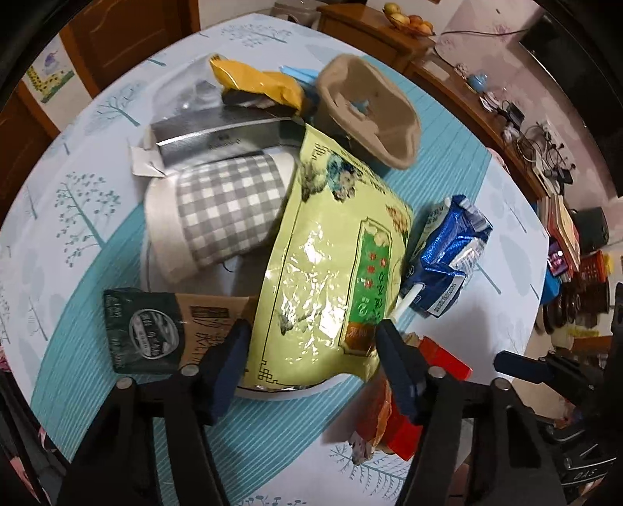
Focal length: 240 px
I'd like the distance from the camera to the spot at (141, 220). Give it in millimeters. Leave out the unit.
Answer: 154
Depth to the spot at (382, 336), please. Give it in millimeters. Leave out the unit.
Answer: 102
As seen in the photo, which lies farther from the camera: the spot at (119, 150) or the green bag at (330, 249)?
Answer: spot at (119, 150)
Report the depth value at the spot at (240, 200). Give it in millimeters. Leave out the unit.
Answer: 110
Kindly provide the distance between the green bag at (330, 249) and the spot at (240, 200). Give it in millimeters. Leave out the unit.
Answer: 50
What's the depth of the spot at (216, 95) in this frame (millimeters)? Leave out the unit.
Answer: 161
